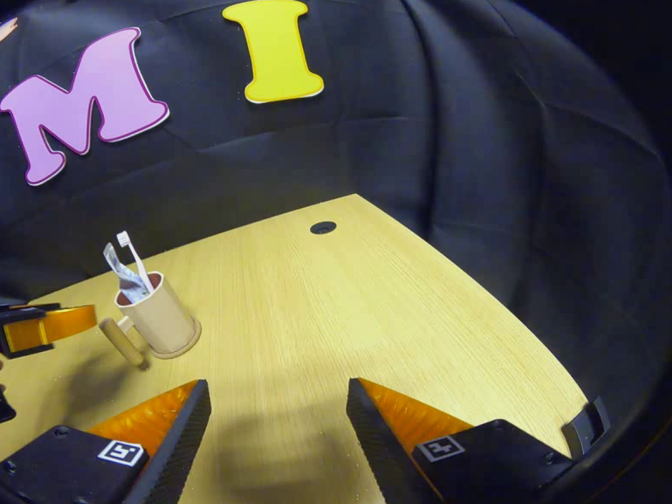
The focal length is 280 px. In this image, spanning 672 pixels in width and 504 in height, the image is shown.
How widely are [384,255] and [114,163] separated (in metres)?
0.542

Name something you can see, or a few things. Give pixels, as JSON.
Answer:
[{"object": "toothbrush", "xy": [134, 260]}]

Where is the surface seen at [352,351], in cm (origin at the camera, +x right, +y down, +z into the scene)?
(2.0, 11.1, 26.0)

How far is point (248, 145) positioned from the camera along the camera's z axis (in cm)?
49.4

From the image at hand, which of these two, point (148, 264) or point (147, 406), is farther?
point (148, 264)

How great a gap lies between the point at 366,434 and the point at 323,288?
0.267 meters

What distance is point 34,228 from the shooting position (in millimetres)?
347

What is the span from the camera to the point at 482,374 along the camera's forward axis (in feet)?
0.679

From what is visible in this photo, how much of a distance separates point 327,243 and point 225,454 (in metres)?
0.378

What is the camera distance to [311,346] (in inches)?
10.74

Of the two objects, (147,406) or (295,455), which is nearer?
(147,406)

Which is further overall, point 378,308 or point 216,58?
point 216,58

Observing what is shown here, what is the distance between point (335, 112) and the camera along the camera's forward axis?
51.6 cm

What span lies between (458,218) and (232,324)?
1.709 ft

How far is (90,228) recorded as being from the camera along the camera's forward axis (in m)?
0.434

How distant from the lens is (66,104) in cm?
26.0

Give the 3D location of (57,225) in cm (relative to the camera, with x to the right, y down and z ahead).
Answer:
(-61.9, -8.5, 38.2)

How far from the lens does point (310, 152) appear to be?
0.551 meters
